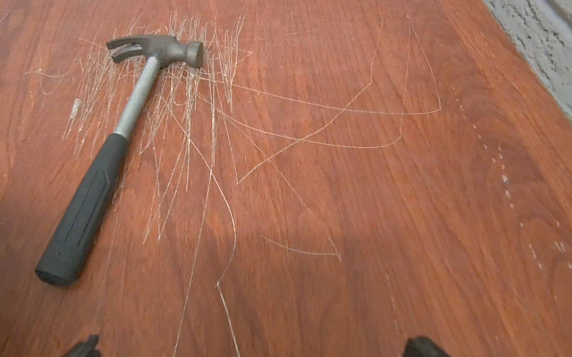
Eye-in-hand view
The spot at pixel x=357, y=318 or the spot at pixel x=331, y=143, farther from camera? the spot at pixel x=331, y=143
Guess how far the hammer at x=119, y=139 is from the lens. 167 millimeters
How much greater is the camera distance to the spot at pixel x=489, y=189 than to the spot at pixel x=313, y=329? 53 millimeters
